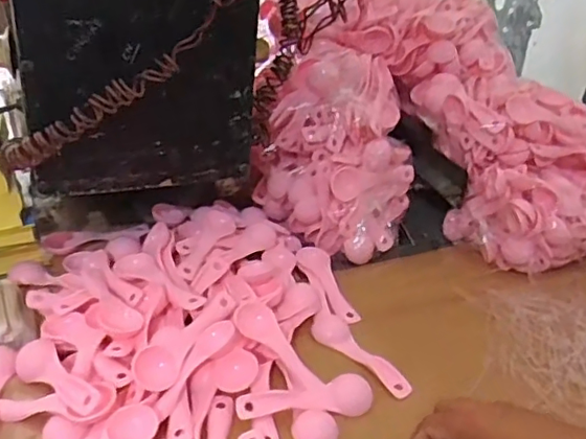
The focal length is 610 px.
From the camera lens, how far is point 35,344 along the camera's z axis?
0.512 metres

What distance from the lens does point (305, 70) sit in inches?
25.66

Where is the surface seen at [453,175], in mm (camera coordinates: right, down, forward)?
(191, -53, 715)

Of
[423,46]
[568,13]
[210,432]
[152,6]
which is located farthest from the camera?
[568,13]

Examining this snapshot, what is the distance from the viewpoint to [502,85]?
2.325 ft

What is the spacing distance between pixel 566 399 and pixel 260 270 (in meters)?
0.304

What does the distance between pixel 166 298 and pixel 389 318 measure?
218 mm

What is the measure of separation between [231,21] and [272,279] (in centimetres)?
25.2

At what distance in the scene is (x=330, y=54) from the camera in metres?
0.651

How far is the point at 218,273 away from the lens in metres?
0.590

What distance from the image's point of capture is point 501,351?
56.1cm

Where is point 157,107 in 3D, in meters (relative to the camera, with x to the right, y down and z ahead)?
(-0.124, -0.103, 0.557)

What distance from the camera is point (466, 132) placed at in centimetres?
69.6

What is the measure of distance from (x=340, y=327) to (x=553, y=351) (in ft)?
0.660

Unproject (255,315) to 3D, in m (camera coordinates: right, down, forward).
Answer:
(-0.032, 0.083, 0.525)

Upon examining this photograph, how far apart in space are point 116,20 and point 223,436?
0.341m

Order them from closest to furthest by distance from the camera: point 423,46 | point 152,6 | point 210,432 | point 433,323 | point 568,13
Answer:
point 210,432
point 152,6
point 433,323
point 423,46
point 568,13

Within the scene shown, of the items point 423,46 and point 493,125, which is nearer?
point 493,125

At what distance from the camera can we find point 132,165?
572mm

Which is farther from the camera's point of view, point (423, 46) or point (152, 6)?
point (423, 46)

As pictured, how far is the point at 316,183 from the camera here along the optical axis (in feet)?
2.177

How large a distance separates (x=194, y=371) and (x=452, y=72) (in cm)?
47.5
